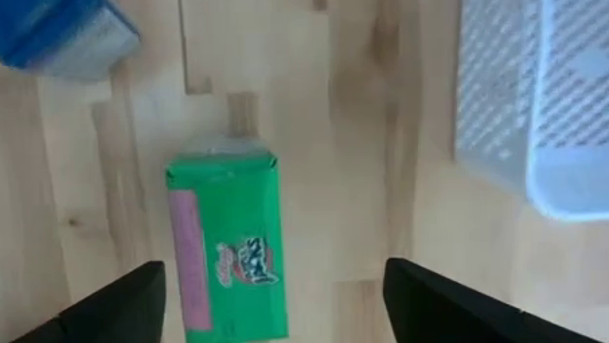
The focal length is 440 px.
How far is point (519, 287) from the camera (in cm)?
30.7
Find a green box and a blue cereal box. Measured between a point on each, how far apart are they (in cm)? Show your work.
Green box: at (223, 178), depth ≈ 15.2 cm
Blue cereal box: at (47, 20), depth ≈ 14.2 cm
Difference in the image plane ≈ 7.6 cm
Depth difference = 15.2 − 14.2 = 1.0 cm
Total distance = √(difference in the image plane² + depth difference²) = √(7.6² + 1.0²) = 7.7 cm
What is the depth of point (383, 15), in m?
0.26
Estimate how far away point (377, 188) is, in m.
0.28
